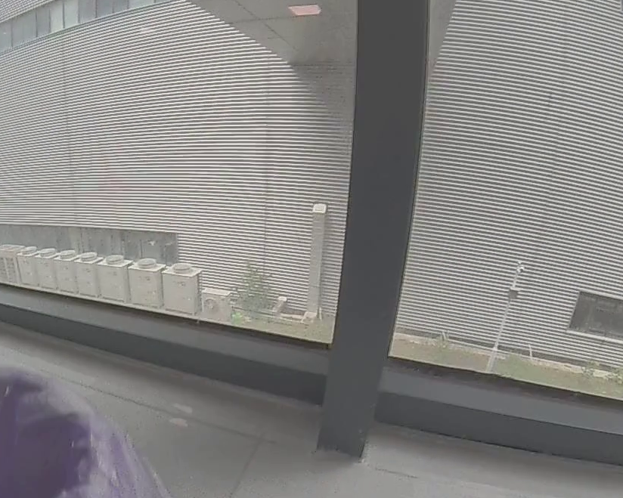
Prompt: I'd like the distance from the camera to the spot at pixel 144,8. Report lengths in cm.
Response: About 54.2 centimeters from the camera.

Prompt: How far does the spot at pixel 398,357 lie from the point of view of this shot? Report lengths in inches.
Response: Around 23.3 inches.

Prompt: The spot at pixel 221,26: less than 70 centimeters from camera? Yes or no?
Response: Yes.

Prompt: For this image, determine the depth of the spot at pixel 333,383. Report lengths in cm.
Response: Approximately 44.4 centimeters.

